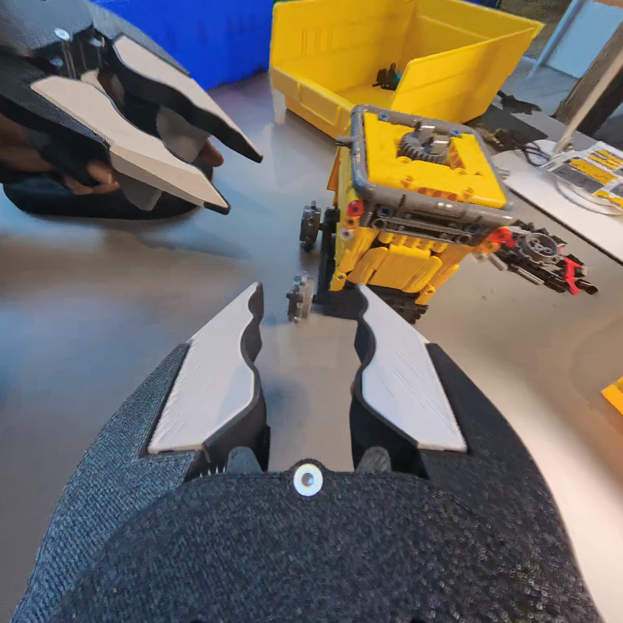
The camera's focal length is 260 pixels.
Along the camera's viewing axis, how much farther is point <96, 9> than point <199, 482>?
10.8cm
Along the camera's viewing axis, how much farther is point <278, 132> than point <607, 382>?
16.6cm
Along the camera's viewing axis, how much farther is the grey tabletop seen at <505, 371> than point <388, 258>?
3.8cm
Along the camera's viewing axis, how much farther is point <511, 342> than point <154, 190>?
3.8cm
